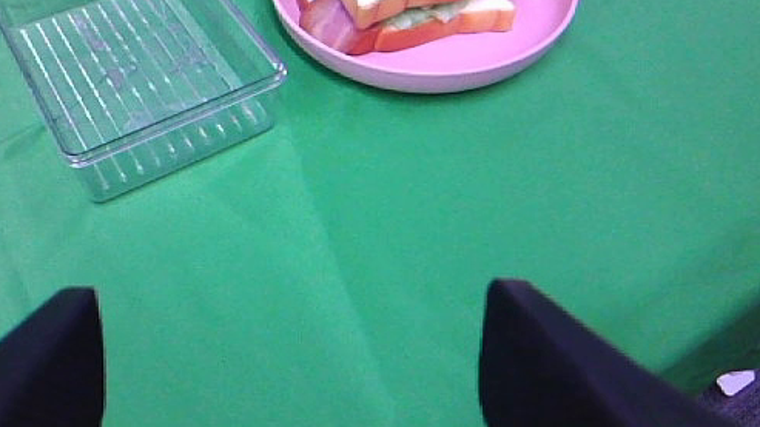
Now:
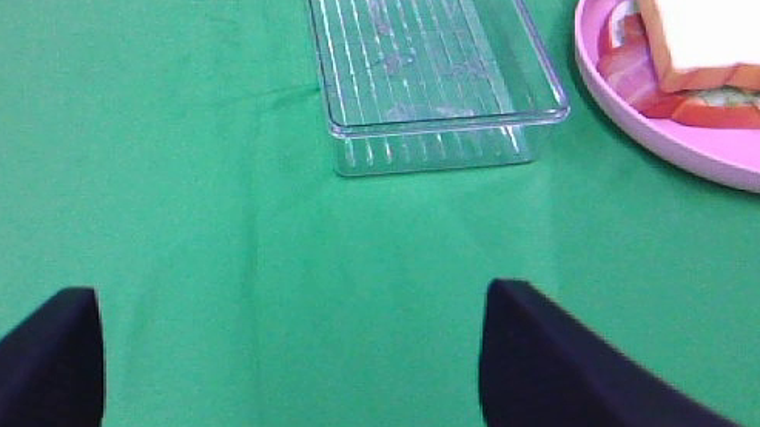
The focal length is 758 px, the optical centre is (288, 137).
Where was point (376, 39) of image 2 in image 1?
[93, 57]
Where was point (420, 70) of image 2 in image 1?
[145, 74]
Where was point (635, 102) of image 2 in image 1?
[341, 45]
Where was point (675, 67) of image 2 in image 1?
[361, 5]
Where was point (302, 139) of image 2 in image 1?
[48, 179]
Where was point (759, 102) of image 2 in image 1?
[437, 14]
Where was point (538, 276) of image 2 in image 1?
[308, 229]
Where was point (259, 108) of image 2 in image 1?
out of view
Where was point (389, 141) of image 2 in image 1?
[134, 151]
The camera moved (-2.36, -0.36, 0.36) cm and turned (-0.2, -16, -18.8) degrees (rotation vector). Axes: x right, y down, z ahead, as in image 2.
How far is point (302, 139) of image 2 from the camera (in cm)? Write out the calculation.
Same point in image 1: (48, 179)
Lens distortion: small
Corrected for the turn = (48, 179) rotated by (0.2, 16, 18.8) degrees = (263, 132)
Parallax in x = 263 - 302 = -39 px
Pixels from centre = 263 - 288 = -25 px
Depth = (focal length * move right - pixels from centre * move ahead) / parallax = (758 * (-2.36) - (-25) * 0.36) / (-39) = (-1788.88 - (-9)) / (-39) = -1779.88 / (-39) = 45.6 cm
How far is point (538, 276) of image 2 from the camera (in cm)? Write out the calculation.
Same point in image 1: (308, 229)
Lens distortion: small
Corrected for the turn = (308, 229) rotated by (0.2, 16, 18.8) degrees = (491, 267)
Parallax in x = 491 - 538 = -47 px
Pixels from centre = 491 - 288 = 203 px
Depth = (focal length * move right - pixels from centre * move ahead) / parallax = (758 * (-2.36) - 203 * 0.36) / (-47) = (-1788.88 - 73.08) / (-47) = -1861.96 / (-47) = 39.6 cm
